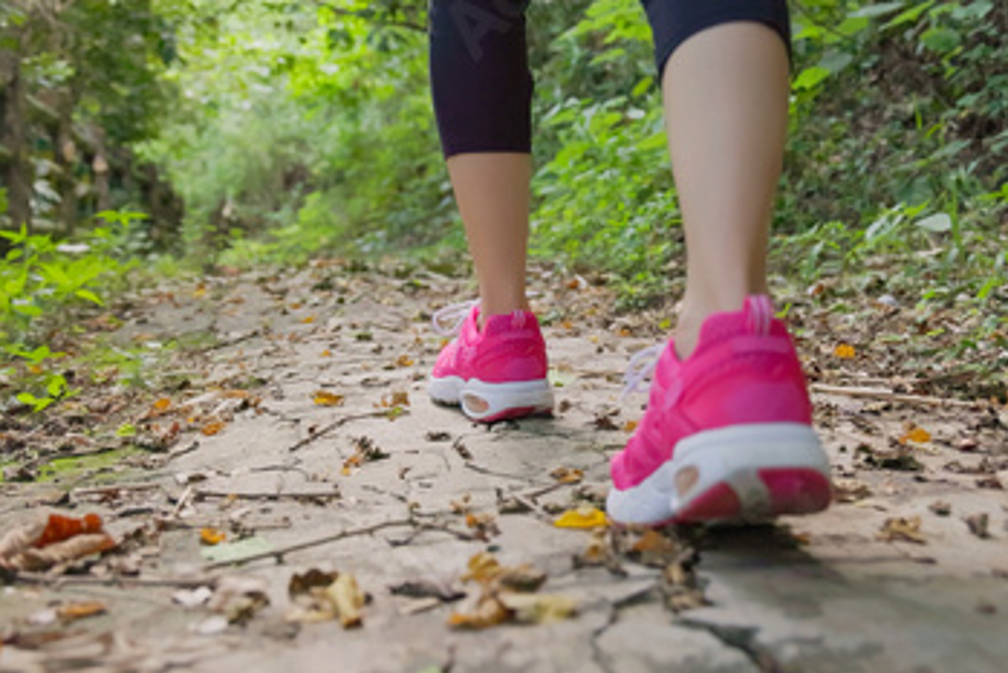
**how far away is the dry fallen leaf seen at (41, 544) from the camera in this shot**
0.612 m

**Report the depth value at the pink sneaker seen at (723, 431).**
0.534 m

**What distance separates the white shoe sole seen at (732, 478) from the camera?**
0.523 m

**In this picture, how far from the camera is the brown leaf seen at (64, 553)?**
0.601 m

